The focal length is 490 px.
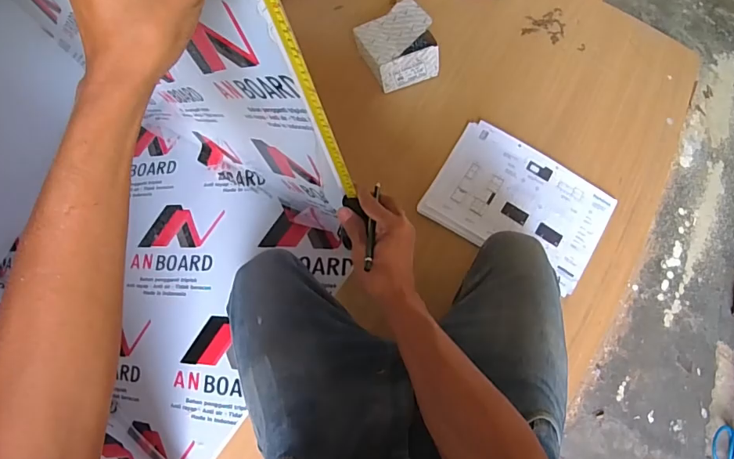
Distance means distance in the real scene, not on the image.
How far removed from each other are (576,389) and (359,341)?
1.338 feet

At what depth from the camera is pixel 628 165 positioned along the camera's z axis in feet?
2.71

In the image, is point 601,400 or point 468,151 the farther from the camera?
point 468,151

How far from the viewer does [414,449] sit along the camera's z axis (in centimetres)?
46.5

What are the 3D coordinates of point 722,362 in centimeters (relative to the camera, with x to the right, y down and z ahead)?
(69.2, 21.4, 72.0)

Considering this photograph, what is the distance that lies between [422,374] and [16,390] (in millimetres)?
362

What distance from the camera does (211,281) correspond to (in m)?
0.78

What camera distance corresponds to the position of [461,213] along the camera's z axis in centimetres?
82.6

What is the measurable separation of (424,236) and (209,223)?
0.38 meters

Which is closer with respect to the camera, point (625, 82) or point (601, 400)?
point (601, 400)

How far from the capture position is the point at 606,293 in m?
0.75

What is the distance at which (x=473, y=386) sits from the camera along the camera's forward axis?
1.389ft

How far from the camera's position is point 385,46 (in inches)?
34.17

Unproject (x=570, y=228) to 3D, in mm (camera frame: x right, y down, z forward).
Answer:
(356, -13, 797)

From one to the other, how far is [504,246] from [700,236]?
0.52 meters

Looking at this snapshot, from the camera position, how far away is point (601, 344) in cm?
75.6

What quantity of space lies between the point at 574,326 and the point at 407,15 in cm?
63.2

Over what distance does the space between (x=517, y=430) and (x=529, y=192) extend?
1.749ft

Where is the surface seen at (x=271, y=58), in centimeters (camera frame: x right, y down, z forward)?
(-7.4, -14.2, 37.5)

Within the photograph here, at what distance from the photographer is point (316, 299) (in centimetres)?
60.6
